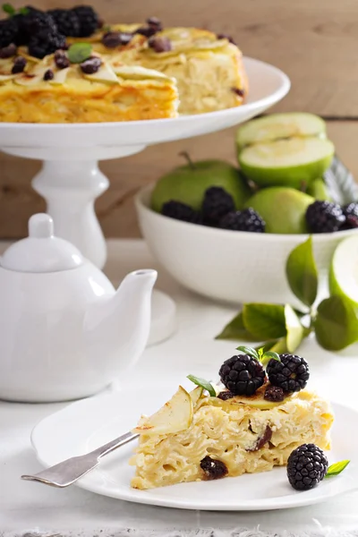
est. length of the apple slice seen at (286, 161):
68 mm
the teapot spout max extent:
65 mm
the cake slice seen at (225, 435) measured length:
110 mm
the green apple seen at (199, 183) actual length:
69 mm
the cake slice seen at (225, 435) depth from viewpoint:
768 mm
